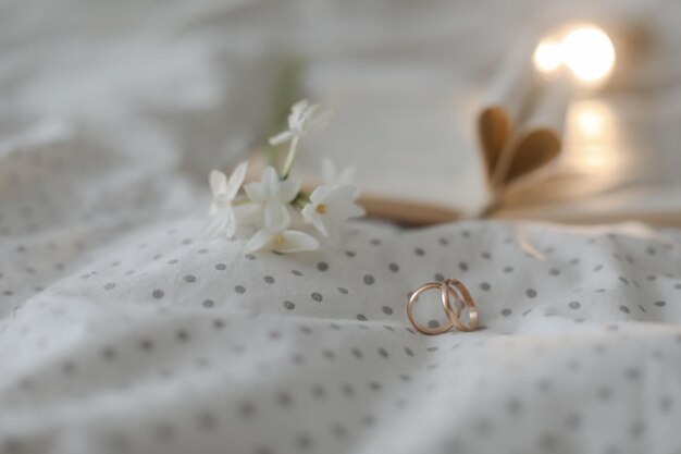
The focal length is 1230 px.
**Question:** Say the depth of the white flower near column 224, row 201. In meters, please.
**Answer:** Approximately 0.513 meters.

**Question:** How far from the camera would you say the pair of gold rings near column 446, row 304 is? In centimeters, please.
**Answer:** About 49.7 centimeters from the camera.

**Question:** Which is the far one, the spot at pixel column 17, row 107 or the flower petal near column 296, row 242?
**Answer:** The spot at pixel column 17, row 107, I'd say.

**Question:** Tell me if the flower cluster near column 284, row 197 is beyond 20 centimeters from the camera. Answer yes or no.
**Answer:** Yes

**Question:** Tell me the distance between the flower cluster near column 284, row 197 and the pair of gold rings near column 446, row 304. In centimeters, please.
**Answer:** roughly 8.0 centimeters

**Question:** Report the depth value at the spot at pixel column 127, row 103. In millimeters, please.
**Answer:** Estimated at 720 millimeters.

